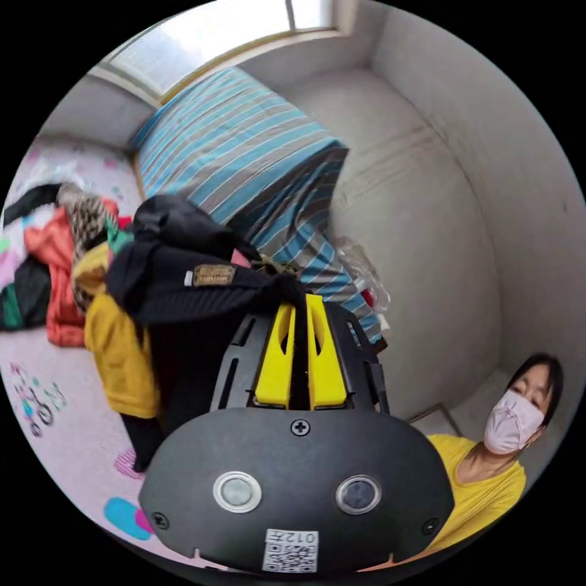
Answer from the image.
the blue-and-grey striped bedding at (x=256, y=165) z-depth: 56.1 cm
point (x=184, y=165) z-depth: 53.5 cm
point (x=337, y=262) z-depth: 80.7 cm
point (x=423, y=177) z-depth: 91.3 cm
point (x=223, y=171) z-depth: 55.4 cm
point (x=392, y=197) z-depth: 98.5 cm
